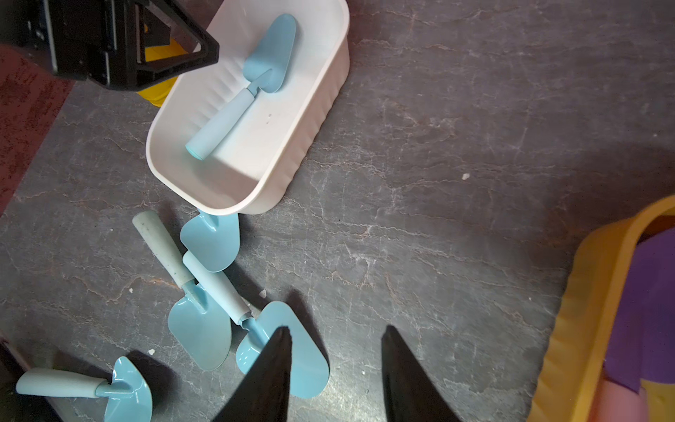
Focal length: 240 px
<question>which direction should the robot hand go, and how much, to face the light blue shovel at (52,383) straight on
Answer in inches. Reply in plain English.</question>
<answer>Needs 13.1 in to the left and 8.3 in down to point at the light blue shovel at (52,383).</answer>
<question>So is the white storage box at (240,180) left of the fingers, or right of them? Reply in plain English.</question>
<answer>Left, I think.</answer>
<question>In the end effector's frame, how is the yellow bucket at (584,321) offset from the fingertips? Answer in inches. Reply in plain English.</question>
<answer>The fingertips will meet the yellow bucket at (584,321) after a gripper-frame move of 6.4 in to the right, 1.7 in down and 1.8 in forward.</answer>
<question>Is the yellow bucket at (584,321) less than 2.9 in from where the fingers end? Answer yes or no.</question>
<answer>No</answer>
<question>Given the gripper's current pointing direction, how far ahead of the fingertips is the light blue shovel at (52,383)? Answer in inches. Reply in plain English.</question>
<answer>Around 3.8 in to go.</answer>
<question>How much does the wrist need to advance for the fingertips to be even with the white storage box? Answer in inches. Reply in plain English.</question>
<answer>The white storage box is 8.5 in ahead.</answer>
